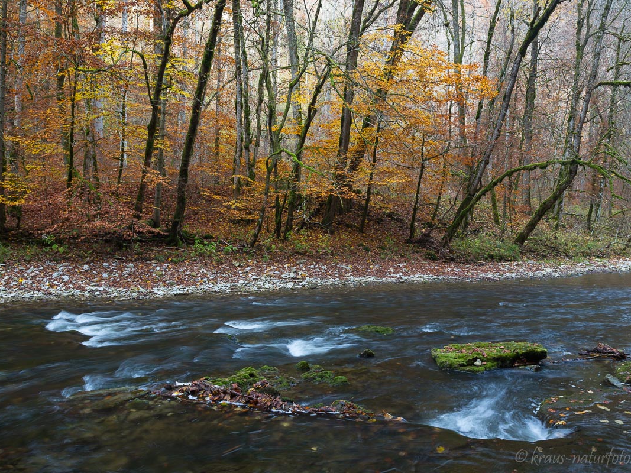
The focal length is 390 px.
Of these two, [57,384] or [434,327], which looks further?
[434,327]

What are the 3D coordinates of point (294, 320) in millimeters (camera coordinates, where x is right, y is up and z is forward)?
(-436, -1776, 8350)

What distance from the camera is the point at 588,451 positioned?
137 inches

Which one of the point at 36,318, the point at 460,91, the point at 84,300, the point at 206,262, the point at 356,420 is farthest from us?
the point at 460,91

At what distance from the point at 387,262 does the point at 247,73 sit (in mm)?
9114

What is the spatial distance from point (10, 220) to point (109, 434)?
497 inches

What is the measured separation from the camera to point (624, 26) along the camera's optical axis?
18819 millimetres

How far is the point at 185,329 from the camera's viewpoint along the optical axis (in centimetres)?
740

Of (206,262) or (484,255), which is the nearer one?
(206,262)

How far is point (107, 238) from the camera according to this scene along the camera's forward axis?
39.4ft

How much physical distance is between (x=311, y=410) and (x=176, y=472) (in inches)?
58.2

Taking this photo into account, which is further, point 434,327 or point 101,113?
point 101,113

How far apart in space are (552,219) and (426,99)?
14.4 meters

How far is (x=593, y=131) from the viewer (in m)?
29.0

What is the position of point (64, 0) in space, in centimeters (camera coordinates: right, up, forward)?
(-696, 656, 1101)

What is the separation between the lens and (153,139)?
12546 mm

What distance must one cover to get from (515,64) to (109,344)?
1580cm

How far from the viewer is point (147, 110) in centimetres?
1718

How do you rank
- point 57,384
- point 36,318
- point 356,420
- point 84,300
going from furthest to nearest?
1. point 84,300
2. point 36,318
3. point 57,384
4. point 356,420

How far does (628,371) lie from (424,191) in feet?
48.1

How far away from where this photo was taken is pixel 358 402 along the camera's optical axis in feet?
14.9

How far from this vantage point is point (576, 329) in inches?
300

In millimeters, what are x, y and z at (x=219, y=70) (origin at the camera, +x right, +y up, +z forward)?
(-4566, 7873, 18718)
